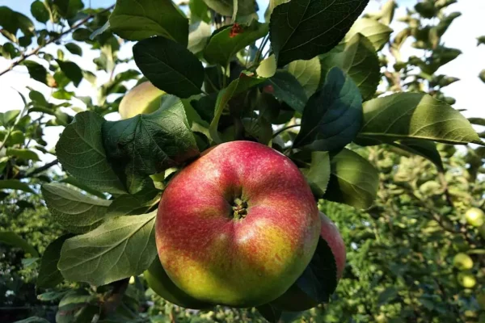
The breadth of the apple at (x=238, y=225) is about 82 mm.
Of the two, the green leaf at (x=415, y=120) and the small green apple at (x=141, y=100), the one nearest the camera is the green leaf.
